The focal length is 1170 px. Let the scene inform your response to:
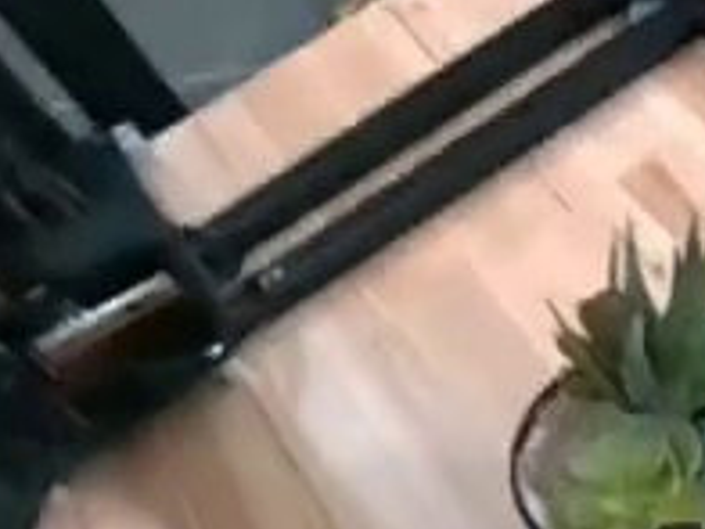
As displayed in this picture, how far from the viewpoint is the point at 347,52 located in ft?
2.467

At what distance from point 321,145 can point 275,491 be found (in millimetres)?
207

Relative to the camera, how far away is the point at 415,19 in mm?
743

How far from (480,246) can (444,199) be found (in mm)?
39

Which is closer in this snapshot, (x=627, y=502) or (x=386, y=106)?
(x=627, y=502)

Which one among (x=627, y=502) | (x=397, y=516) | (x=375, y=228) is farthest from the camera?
(x=375, y=228)

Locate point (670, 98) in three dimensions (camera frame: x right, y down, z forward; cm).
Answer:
(17.0, -9.1, 62.2)

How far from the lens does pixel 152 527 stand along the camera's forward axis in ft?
1.941

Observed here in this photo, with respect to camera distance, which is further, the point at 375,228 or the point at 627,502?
the point at 375,228

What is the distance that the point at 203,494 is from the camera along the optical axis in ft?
1.939

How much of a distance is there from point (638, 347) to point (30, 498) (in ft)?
0.679

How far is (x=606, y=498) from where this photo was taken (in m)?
0.412

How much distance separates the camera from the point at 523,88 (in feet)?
2.187

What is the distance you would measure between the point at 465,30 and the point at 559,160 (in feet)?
0.431

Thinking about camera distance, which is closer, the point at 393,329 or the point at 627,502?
the point at 627,502

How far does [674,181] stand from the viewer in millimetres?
586

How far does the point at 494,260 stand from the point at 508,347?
55 millimetres

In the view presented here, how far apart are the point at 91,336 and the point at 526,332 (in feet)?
0.710

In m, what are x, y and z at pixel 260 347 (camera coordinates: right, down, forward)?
(-0.044, 0.044, 0.634)

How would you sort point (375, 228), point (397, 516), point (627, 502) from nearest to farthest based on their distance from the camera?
point (627, 502) < point (397, 516) < point (375, 228)

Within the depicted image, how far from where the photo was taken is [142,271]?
437 millimetres

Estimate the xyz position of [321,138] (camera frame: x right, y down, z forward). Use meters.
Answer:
(-0.014, -0.072, 0.711)

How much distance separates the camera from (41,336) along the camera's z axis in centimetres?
41.6
